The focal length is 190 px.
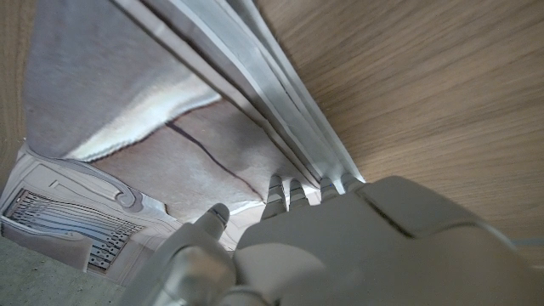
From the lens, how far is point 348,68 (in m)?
0.12

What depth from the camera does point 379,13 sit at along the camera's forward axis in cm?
10.0

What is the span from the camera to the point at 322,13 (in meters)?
0.10

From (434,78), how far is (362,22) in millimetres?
58

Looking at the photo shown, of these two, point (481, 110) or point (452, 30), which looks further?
point (481, 110)

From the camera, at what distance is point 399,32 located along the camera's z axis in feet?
0.34

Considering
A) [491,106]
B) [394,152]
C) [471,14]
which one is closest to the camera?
[471,14]

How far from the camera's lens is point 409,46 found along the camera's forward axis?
0.11m

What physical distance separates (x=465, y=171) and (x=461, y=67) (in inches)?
3.94

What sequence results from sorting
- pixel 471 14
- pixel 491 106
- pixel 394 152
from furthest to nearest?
pixel 394 152, pixel 491 106, pixel 471 14

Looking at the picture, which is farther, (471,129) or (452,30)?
(471,129)

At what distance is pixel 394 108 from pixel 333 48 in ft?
0.20

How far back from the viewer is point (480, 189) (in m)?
0.18

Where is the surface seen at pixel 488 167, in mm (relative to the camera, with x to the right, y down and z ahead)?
(184, 7, 158)

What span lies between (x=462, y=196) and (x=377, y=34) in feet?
0.61

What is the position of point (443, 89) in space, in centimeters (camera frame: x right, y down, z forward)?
(11.2, -4.0, 12.1)

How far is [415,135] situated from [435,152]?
0.089 ft

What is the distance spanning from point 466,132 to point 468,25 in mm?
75

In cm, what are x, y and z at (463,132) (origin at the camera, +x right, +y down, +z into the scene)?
(14.4, -1.8, 13.9)

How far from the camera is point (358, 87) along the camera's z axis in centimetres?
12.9

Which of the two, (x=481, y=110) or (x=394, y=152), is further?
(x=394, y=152)

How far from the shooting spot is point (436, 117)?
13.5cm

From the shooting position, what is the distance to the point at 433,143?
0.15 m
